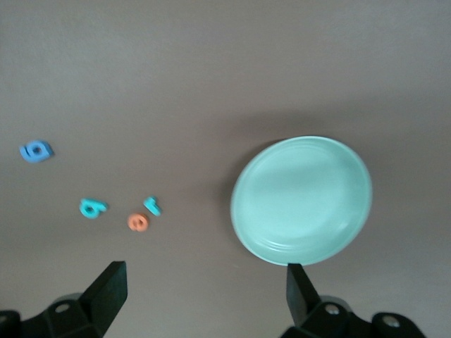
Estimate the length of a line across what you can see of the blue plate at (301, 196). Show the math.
Real span ≈ 20.0 cm
Opposite edges: (231, 200), (371, 200)
Apparent span = 371 − 231 = 140 px
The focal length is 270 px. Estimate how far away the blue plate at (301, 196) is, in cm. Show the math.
Depth = focal length × real span ÷ apparent span = 270 × 20.0 ÷ 140 = 38.6 cm
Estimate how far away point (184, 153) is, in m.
0.371
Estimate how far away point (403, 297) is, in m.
0.475
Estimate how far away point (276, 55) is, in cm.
34.1
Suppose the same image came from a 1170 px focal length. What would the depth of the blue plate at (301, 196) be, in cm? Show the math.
Depth = focal length × real span ÷ apparent span = 1170 × 20.0 ÷ 140 = 167.1 cm
